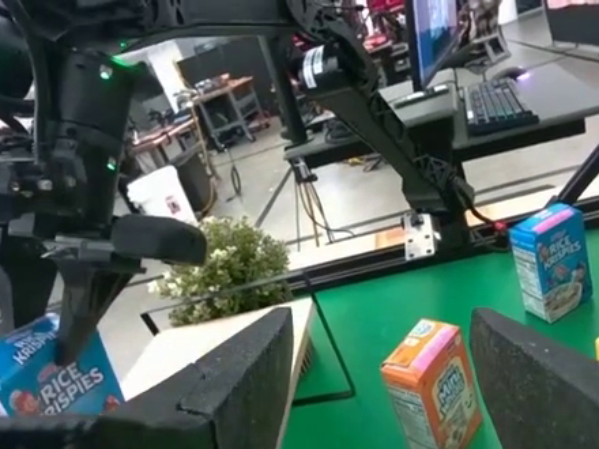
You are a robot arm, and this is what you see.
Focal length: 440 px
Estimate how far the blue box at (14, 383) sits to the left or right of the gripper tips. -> 20 centimetres left.
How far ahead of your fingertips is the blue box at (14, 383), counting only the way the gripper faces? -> About 12 centimetres, forward only.
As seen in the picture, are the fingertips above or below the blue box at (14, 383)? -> In the picture, the fingertips are above the blue box at (14, 383).
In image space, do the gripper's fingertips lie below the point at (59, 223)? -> Yes.
